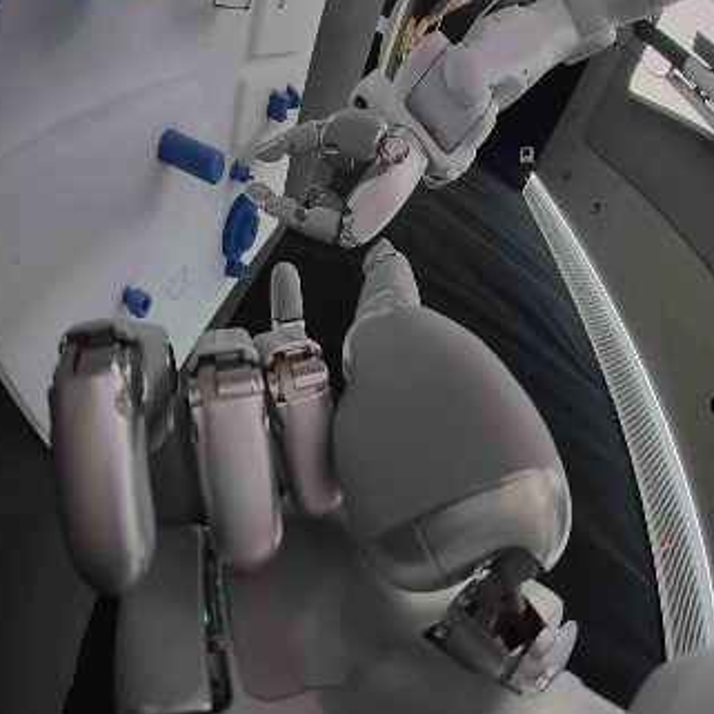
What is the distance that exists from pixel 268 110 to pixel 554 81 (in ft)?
10.75

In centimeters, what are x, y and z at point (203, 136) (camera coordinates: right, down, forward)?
(-11.2, -12.2, 17.2)

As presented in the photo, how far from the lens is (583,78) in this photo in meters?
1.83

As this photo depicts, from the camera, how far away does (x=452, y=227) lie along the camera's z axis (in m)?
1.48

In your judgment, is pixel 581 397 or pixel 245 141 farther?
pixel 581 397

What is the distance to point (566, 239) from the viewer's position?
6.123ft

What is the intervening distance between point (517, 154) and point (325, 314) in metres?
2.71

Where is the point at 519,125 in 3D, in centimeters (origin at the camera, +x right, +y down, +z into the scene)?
(158.2, -174.9, 224.8)

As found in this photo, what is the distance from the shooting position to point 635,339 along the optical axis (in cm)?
118.3

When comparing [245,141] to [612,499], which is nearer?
[245,141]

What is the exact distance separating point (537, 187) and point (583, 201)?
67.7 cm

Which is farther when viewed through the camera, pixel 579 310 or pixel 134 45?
pixel 579 310

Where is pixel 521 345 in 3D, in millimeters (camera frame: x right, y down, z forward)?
(699, -22, 1159)

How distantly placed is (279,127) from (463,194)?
6.049ft

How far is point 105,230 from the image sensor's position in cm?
11.5

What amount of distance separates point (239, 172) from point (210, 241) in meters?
0.06

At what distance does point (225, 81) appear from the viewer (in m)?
0.17

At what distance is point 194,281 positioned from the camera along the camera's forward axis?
24.2 centimetres

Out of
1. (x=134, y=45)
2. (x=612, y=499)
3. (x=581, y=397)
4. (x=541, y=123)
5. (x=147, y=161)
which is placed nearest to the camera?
(x=134, y=45)

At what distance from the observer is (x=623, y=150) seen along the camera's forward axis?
4.479 feet

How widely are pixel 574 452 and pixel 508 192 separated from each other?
6.857 feet

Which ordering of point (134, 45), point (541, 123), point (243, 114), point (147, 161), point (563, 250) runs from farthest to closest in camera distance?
point (541, 123), point (563, 250), point (243, 114), point (147, 161), point (134, 45)

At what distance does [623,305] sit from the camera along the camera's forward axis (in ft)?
4.26
